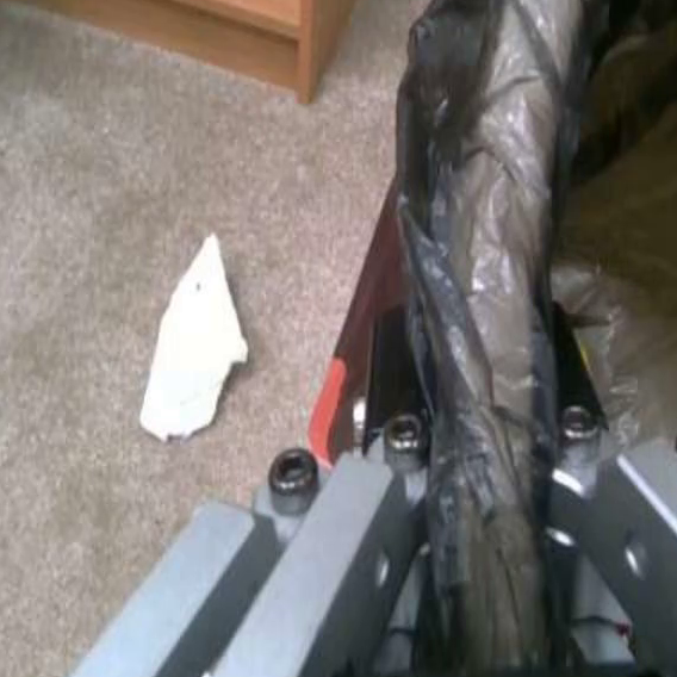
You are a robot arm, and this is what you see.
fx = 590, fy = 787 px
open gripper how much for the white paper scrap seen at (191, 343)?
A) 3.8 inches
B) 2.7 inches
B)
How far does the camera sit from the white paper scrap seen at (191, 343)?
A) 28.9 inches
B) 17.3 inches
B)
